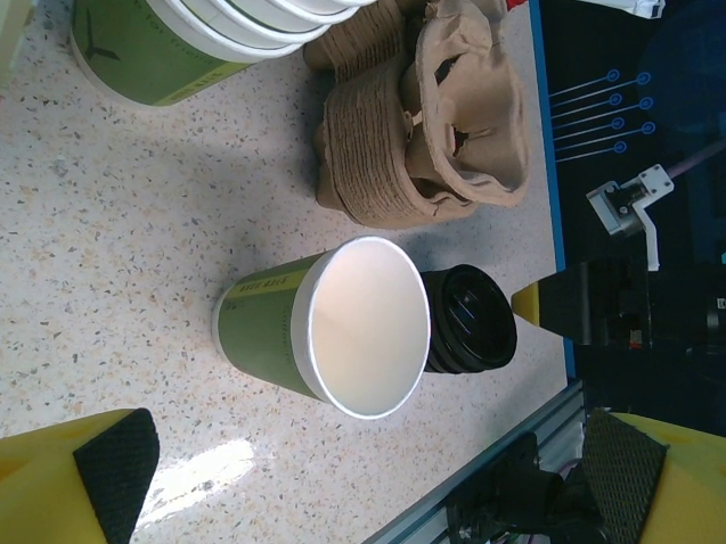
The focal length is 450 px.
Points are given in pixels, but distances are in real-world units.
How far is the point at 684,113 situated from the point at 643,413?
1.469ft

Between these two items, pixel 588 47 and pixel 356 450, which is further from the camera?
pixel 588 47

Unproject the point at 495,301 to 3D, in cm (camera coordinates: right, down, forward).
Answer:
(11.7, 2.6, 39.2)

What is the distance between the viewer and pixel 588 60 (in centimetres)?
69.7

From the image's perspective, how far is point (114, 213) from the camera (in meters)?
0.235

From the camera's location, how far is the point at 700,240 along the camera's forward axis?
0.616 m

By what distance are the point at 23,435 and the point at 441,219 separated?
0.251 meters

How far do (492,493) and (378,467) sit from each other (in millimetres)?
183

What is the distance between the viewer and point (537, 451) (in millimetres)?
573

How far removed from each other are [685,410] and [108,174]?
77.3 centimetres

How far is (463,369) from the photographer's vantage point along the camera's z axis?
353mm

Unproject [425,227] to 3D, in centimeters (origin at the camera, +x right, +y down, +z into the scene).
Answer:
(6.2, -4.5, 44.1)

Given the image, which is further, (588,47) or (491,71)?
(588,47)

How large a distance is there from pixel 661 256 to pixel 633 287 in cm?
42.0

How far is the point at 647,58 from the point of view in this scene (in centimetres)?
64.4

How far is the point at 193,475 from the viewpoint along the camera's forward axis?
0.838 feet

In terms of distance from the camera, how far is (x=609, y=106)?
0.681m

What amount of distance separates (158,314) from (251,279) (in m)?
0.055

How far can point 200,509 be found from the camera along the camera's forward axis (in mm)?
257

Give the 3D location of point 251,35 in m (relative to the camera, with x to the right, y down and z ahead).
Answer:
(-0.042, -0.088, 0.165)

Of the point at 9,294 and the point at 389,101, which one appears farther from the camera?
the point at 389,101

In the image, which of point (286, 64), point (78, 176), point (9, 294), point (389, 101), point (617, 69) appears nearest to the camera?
point (9, 294)

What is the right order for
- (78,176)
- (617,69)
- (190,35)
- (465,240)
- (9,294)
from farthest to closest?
(617,69)
(465,240)
(78,176)
(9,294)
(190,35)
